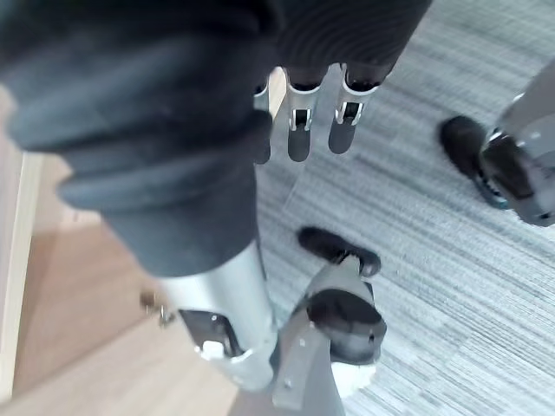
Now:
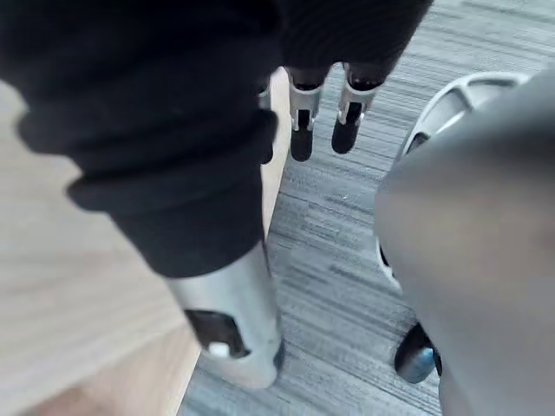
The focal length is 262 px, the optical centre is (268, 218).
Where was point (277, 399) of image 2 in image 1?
[286, 275]
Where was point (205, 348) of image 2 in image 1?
on the gripper
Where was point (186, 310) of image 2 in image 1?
on the gripper
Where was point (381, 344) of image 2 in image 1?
[391, 238]
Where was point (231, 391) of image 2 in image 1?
hidden
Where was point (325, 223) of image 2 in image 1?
hidden
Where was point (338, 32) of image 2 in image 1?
on the gripper
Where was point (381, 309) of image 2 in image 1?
[398, 205]
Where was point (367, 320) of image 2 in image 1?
[381, 214]
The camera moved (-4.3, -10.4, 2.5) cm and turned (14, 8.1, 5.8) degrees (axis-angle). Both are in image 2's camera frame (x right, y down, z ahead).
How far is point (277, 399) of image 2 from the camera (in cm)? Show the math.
Match in image 1: (286, 275)
Lens distortion: small
Corrected for the turn = (286, 275) rotated by (-14, -8.1, -5.8) degrees = (258, 347)
Shift in y = 347 - 399 = -52 px
Pixels from centre = 347 - 218 = 129 px
Depth = (focal length × move down - pixels from centre × move ahead) / shift = (262 × (-10.4) - 129 × 2.5) / (-52) = (-2724.8 - 322.5) / (-52) = -3047.3 / (-52) = 58.6 cm
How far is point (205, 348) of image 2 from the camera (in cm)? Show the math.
Match in image 1: it moves with the camera, so can't triangulate
Depth ≈ 7.3 cm
